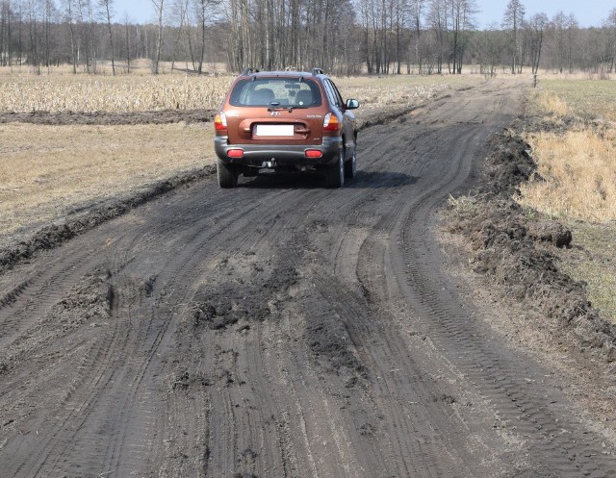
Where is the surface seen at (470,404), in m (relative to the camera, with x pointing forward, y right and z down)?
(4.89, 0.97, 0.99)

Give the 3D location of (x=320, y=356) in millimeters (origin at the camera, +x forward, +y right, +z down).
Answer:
(5629, 89, 805)

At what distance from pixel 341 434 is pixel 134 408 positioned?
4.07 feet

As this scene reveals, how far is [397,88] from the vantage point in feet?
186

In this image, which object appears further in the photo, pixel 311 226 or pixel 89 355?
pixel 311 226

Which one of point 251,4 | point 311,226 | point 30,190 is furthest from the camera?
point 251,4

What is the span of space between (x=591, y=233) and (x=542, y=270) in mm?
3131

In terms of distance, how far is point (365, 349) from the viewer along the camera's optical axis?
5.77 meters

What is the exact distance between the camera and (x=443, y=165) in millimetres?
15969

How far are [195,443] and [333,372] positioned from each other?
1.28 meters

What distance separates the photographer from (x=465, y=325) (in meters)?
6.33

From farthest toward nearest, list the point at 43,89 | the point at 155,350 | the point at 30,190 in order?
the point at 43,89, the point at 30,190, the point at 155,350

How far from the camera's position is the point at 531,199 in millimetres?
13039

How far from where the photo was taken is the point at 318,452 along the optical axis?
14.0ft

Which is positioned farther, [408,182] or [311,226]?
[408,182]

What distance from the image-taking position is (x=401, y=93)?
4597 centimetres

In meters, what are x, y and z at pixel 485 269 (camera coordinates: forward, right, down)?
(7.90, 1.71, 0.30)

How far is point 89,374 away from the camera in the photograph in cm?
529

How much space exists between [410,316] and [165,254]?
2.93 metres

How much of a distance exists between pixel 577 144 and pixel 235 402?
60.4 feet

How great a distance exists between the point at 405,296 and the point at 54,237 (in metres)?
4.11

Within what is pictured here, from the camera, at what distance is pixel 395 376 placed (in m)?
5.31

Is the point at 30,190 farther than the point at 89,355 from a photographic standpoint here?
Yes
